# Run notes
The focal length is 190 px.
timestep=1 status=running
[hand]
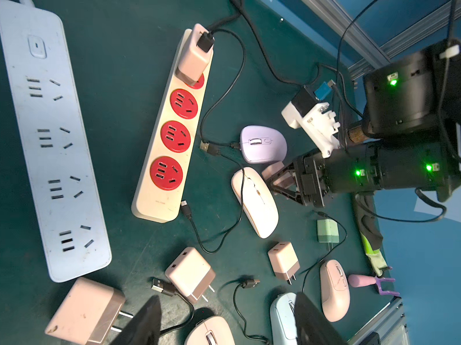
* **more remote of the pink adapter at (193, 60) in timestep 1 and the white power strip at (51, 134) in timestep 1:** pink adapter
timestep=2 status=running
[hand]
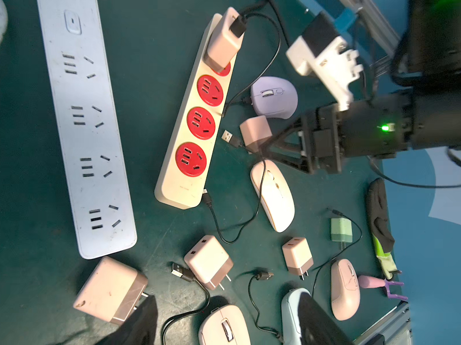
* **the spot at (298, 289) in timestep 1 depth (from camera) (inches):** 13.1
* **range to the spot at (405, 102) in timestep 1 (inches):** 6.9
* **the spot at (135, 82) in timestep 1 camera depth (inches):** 9.6
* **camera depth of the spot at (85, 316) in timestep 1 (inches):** 5.9
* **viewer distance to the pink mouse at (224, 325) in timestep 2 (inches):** 8.2
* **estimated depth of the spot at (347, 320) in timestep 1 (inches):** 15.7
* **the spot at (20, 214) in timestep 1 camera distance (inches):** 6.4
